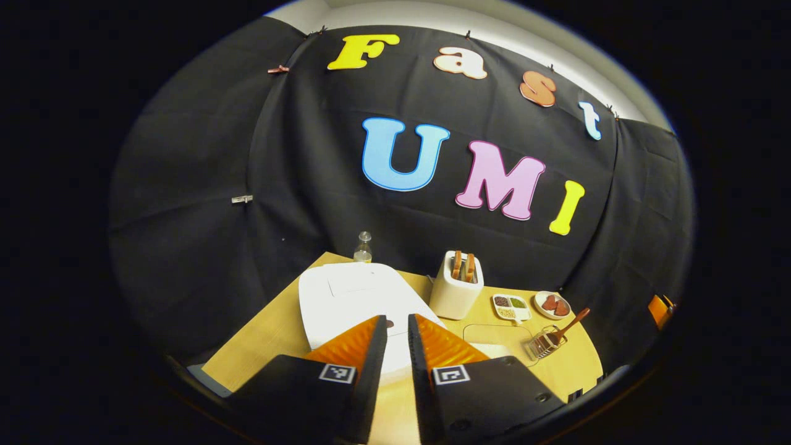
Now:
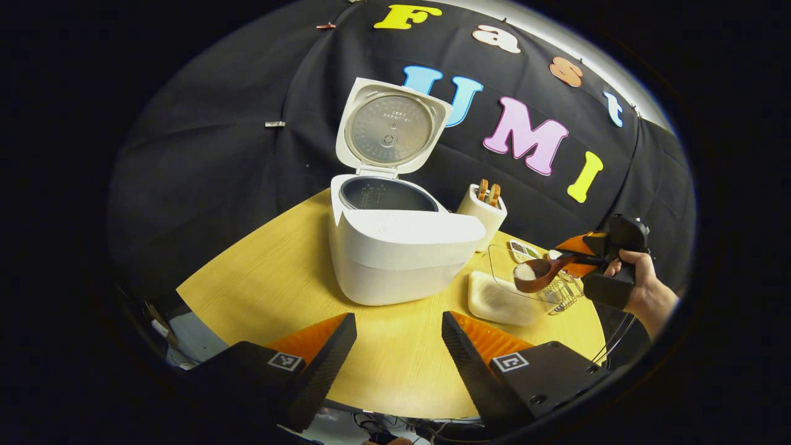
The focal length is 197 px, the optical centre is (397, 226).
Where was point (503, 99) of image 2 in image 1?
[472, 144]
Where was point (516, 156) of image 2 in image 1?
[492, 207]
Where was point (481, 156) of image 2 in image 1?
[455, 214]
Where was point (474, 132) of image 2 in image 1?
[445, 189]
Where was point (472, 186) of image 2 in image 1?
[447, 257]
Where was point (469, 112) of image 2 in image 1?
[438, 167]
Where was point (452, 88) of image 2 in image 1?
[416, 140]
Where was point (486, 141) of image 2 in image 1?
[458, 197]
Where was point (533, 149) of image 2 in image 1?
[509, 196]
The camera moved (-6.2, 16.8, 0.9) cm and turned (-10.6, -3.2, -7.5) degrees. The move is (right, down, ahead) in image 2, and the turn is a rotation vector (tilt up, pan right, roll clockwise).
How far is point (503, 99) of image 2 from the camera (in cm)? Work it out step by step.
Same point in image 1: (472, 144)
Lens distortion: too large to triangulate
Depth by eye ≈ 55.0 cm
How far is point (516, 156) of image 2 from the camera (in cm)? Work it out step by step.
Same point in image 1: (492, 207)
Lens distortion: too large to triangulate
Depth by eye ≈ 65.9 cm
